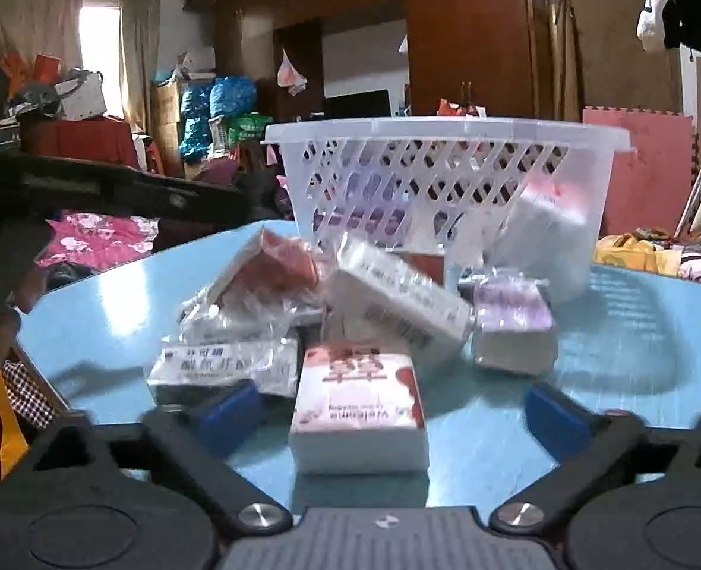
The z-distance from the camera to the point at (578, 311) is 28.5 cm.
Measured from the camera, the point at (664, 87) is 202.0 cm away.
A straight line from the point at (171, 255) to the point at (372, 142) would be 29.1 cm long.
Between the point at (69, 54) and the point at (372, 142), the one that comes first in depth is the point at (372, 142).
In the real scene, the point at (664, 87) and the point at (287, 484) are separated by 298.3 cm, point to point.
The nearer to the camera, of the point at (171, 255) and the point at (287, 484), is the point at (287, 484).
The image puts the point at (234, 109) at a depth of 312.0 cm.
